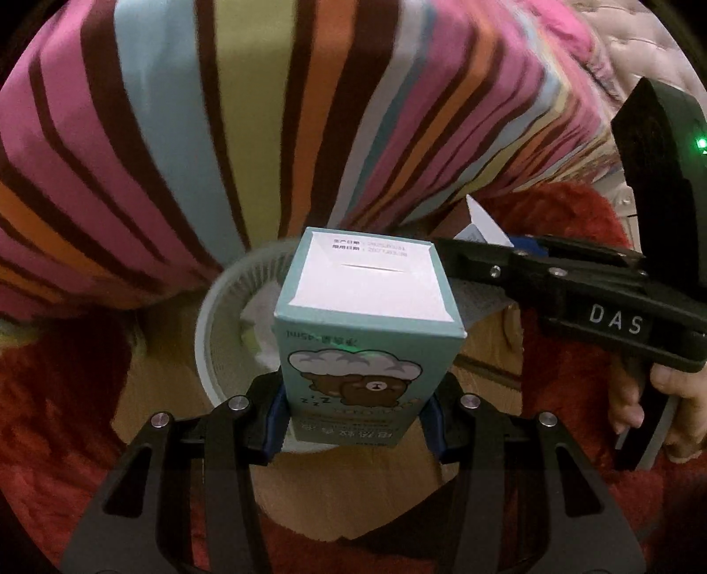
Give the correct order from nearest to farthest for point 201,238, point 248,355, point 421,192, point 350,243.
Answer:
point 350,243 → point 201,238 → point 421,192 → point 248,355

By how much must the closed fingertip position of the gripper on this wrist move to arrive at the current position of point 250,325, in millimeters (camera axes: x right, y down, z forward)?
(-163, 26, 278)

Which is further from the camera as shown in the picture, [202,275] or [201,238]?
[202,275]

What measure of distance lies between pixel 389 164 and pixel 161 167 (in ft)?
0.530

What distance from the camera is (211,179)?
12.8 cm

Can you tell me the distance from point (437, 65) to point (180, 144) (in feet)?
0.441

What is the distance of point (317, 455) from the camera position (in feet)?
1.657

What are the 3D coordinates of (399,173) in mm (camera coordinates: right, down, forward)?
(40, -98, 217)

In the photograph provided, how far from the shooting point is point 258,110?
0.326 ft

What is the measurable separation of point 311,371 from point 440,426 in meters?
0.041

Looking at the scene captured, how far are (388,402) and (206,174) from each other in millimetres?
138

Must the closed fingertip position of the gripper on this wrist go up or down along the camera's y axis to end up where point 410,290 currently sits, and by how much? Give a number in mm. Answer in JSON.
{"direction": "up", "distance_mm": 34}

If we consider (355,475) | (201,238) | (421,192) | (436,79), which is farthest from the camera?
(355,475)

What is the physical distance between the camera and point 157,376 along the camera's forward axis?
411mm

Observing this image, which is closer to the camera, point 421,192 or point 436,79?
point 436,79

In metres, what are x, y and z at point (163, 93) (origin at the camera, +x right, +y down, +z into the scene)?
(-0.072, -0.074, 0.063)

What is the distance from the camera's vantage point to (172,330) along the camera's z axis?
0.436m

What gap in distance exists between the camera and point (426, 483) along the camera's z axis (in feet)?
1.953

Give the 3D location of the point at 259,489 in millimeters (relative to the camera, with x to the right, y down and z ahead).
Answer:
(-204, 442, 445)

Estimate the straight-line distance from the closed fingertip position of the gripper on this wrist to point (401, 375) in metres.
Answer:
0.064

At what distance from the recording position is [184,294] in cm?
45.2

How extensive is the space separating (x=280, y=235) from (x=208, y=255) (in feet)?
0.235

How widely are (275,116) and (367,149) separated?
0.076m

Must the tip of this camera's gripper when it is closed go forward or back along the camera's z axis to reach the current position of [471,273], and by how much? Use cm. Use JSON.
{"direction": "back", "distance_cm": 2.2}

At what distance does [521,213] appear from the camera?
0.277 meters

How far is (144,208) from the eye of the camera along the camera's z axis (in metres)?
0.114

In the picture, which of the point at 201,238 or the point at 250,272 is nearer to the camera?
the point at 201,238
